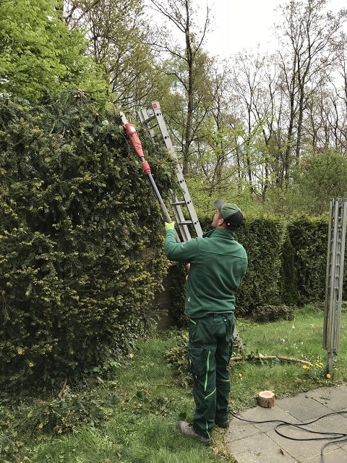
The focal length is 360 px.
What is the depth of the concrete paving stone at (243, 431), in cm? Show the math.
Edges: (224, 438), (258, 429)
Physical size ~ 33.2 cm
Apparent size = sqrt((258 - 224)**2 + (438 - 429)**2) = 35 px
Depth = focal length * physical size / apparent size = 360 * 33.2 / 35 = 341.5 cm
